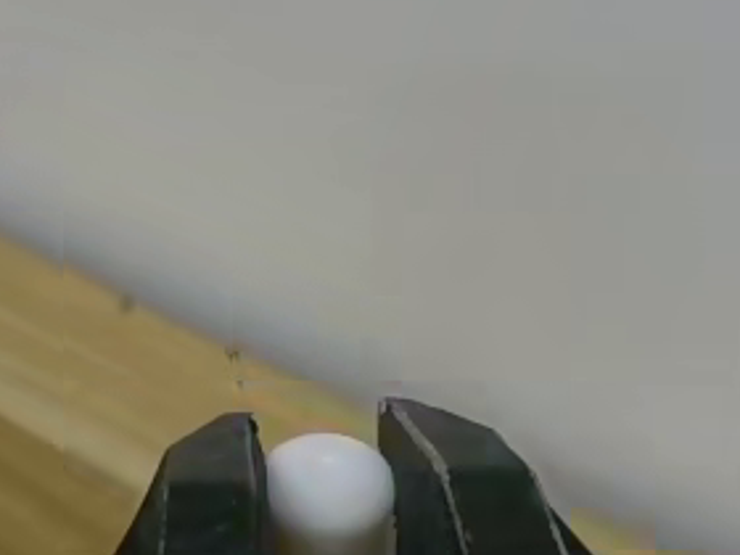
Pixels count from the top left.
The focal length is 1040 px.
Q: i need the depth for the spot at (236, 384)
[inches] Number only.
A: 10.5
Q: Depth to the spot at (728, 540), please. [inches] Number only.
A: 10.4
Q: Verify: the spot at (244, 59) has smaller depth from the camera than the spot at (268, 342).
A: Yes.
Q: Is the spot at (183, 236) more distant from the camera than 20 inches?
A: No.
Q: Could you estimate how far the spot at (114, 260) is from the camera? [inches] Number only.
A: 11.6
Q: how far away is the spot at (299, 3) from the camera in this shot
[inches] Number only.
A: 8.9
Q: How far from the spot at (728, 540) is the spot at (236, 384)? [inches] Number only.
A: 5.0
